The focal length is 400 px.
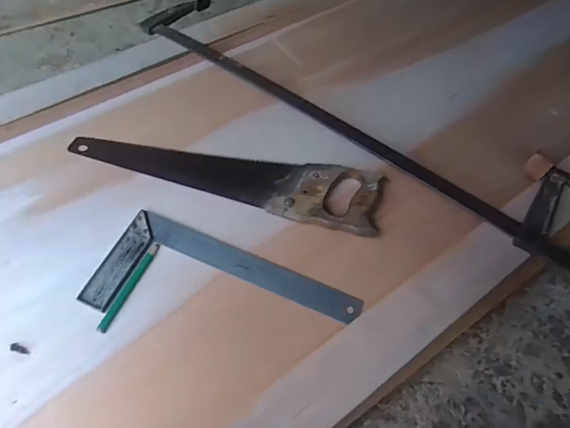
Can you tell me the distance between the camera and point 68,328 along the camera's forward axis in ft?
1.719

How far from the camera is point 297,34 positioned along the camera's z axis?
894mm

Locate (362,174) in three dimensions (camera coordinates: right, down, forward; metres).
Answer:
(0.125, -0.064, 0.646)

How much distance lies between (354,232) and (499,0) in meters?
0.931

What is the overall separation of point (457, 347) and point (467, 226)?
0.590ft

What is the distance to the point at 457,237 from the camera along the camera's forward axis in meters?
0.587

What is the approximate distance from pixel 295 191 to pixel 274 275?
0.445 feet

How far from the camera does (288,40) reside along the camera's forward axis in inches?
35.26

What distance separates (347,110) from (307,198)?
0.324 meters

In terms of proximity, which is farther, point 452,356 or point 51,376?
point 452,356

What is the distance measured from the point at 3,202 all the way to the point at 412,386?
662 mm

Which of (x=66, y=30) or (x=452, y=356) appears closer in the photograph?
(x=452, y=356)

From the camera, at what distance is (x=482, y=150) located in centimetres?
65.7

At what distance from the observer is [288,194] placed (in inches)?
24.43

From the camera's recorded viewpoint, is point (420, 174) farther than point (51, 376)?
Yes

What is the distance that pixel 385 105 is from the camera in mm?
824

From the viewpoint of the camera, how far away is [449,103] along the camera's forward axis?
2.499 ft

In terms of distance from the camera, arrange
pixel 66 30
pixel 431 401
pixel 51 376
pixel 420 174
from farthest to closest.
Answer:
1. pixel 66 30
2. pixel 420 174
3. pixel 431 401
4. pixel 51 376

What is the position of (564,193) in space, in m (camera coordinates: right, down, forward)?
(0.419, -0.031, 0.602)

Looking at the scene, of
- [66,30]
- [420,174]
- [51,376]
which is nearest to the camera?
[51,376]

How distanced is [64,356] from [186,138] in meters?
0.377

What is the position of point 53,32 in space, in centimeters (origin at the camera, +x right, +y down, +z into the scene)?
(-53.7, -42.3, 93.2)

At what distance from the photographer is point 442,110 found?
0.767m
